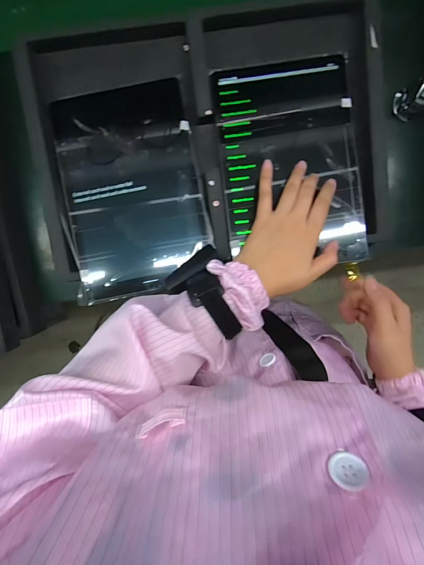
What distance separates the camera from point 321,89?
0.39m

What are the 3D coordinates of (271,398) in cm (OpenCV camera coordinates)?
(3.8, 7.5, 20.2)

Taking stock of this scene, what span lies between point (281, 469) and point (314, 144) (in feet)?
1.20

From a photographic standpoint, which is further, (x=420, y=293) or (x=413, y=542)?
(x=420, y=293)

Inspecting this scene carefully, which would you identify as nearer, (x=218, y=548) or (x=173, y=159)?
(x=218, y=548)

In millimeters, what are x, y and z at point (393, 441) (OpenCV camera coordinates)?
(113, 99, 194)

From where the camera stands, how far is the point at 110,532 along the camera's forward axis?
145 mm

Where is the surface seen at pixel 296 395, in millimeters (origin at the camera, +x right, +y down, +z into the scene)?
(56, 75, 204)

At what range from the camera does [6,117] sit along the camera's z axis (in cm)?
50.3

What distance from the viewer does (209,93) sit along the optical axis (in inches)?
14.94

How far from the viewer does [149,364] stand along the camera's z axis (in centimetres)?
26.6

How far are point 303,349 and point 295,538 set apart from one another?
0.22 metres

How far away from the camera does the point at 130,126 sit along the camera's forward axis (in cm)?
39.2

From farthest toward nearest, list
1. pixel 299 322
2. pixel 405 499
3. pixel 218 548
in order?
pixel 299 322
pixel 405 499
pixel 218 548

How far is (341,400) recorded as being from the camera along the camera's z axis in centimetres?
20.3

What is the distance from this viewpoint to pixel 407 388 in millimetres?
336

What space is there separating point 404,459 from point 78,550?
0.18 metres

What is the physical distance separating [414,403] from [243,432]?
24.7 cm

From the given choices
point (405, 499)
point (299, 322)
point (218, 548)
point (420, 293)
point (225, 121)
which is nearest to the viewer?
point (218, 548)

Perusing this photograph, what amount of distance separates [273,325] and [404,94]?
410mm

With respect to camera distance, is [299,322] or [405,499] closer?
[405,499]

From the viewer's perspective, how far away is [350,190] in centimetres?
38.7

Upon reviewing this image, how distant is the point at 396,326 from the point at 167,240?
0.947 ft
